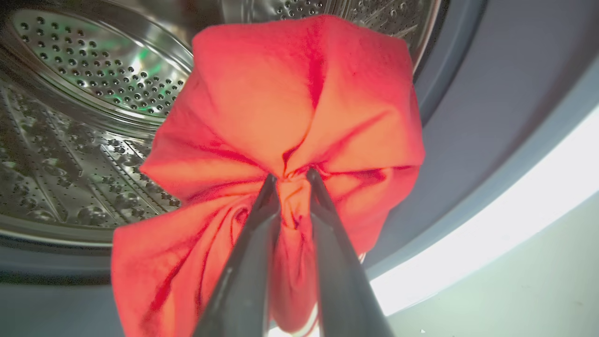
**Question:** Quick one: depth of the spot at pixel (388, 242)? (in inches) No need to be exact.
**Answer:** ~7 inches

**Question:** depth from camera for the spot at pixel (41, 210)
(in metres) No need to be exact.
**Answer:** ~0.16 metres

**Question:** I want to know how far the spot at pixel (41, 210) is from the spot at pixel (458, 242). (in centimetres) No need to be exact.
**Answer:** ~32 centimetres

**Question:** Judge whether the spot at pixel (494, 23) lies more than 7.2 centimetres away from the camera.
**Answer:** yes

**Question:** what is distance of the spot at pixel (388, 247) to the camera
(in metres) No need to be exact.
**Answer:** ~0.16 metres

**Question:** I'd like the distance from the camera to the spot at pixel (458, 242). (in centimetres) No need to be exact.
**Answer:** ~18 centimetres

